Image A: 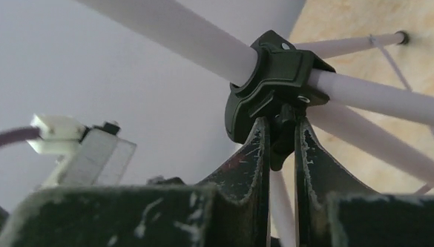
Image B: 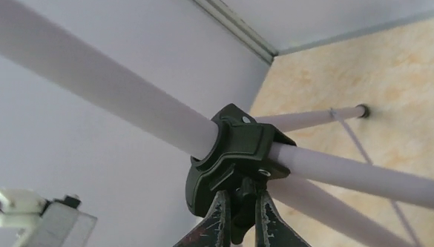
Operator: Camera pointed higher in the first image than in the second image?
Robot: No
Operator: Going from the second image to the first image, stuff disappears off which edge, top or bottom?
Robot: Top
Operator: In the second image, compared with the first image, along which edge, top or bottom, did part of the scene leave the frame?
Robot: Bottom
